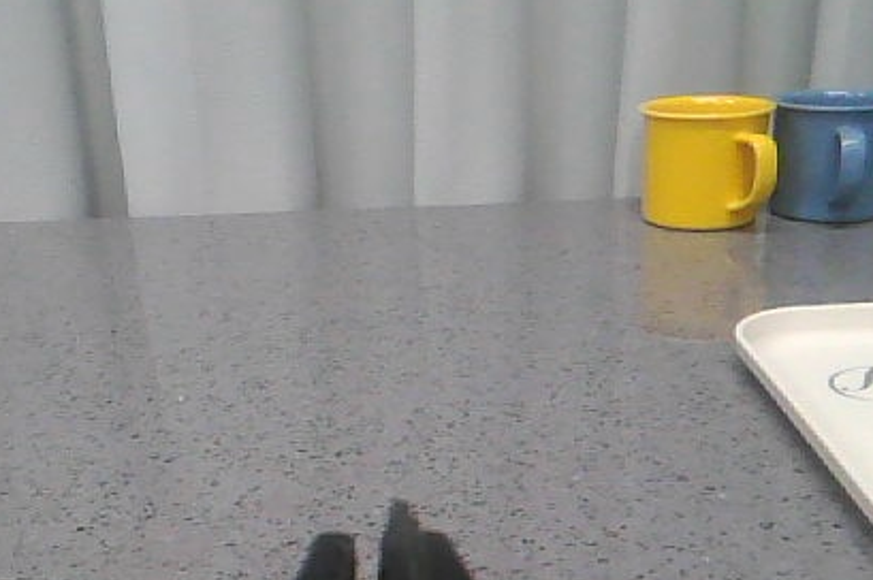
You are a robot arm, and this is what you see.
How wide do my fingers need to spread to hold the yellow mug at <709, 148>? Roughly is fine. Use a full sentence.

The physical width of the yellow mug at <709, 148> comes out to 76 mm.

Please tell me the depth of the blue mug at <837, 137> as seen from the camera. Roughly is fine. Use a full sentence.

The camera's distance to the blue mug at <837, 137> comes out to 587 mm.

Which is farther out, the tray at <861, 374> or the yellow mug at <709, 148>? Use a full sentence.

Given the tray at <861, 374> and the yellow mug at <709, 148>, the farther one from the lens is the yellow mug.

